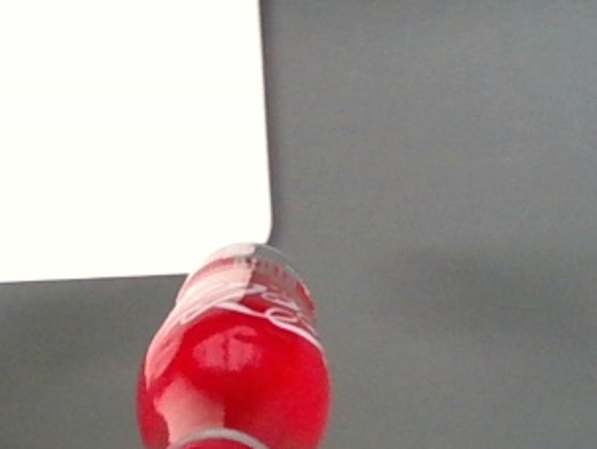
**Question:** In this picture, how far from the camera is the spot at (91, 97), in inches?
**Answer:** Approx. 19.1 in.

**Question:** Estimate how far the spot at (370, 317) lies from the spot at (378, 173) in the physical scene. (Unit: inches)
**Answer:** Approx. 3.8 in.

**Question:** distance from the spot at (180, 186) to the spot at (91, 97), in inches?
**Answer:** Approx. 3.2 in.

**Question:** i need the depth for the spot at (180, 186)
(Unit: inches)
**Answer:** Approx. 19.5 in.

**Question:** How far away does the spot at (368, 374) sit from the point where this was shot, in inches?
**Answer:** Approx. 20.5 in.

